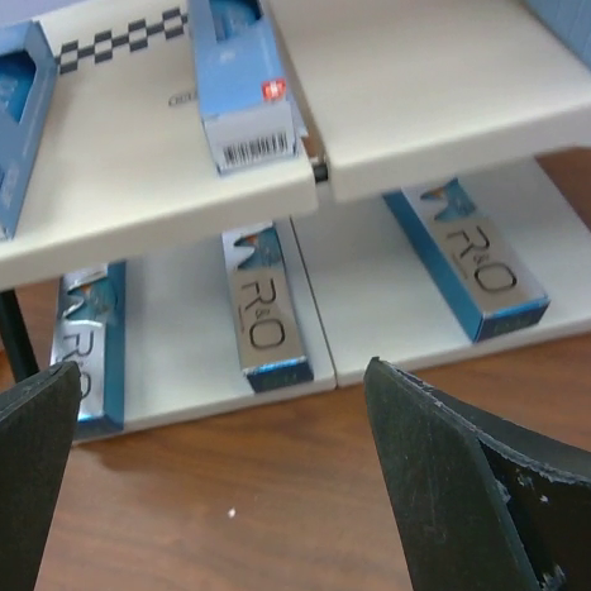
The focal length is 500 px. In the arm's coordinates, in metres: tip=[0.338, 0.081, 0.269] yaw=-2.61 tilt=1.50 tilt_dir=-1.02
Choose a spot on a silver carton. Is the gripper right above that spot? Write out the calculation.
Silver carton: pixel (260, 310)
Going straight down, the gripper lands at: (304, 539)
Offset right in the picture ≈ -0.014 m
Offset up in the picture ≈ 0.148 m
Picture right, in the arm's axes = (cos(yaw), sin(yaw)) = (cos(-2.61), sin(-2.61)) = (-0.862, -0.507)
Picture up, in the arm's axes = (-sin(yaw), cos(yaw)) = (0.507, -0.862)
Move = offset right · picture right + offset up · picture up = -0.014 · (-0.862, -0.507) + 0.148 · (0.507, -0.862) = (0.087, -0.120) m
New position = tip + move = (0.338, 0.081) + (0.087, -0.120) = (0.425, -0.039) m
Distance to move = √(0.087² + (-0.120)²) = 0.148 m
Lined up (within 0.02 m)? 0.148 ≥ 0.02, so no
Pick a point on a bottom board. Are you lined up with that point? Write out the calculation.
Bottom board: pixel (386, 298)
Going straight down, the gripper lands at: (304, 539)
Offset right in the picture ≈ 0.086 m
Offset up in the picture ≈ 0.176 m
Picture right, in the arm's axes = (cos(yaw), sin(yaw)) = (cos(-2.61), sin(-2.61)) = (-0.862, -0.507)
Picture up, in the arm's axes = (-sin(yaw), cos(yaw)) = (0.507, -0.862)
Move = offset right · picture right + offset up · picture up = 0.086 · (-0.862, -0.507) + 0.176 · (0.507, -0.862) = (0.015, -0.195) m
New position = tip + move = (0.338, 0.081) + (0.015, -0.195) = (0.353, -0.114) m
Distance to move = √(0.015² + (-0.195)²) = 0.196 m
Lined up (within 0.02 m)? 0.196 ≥ 0.02, so no
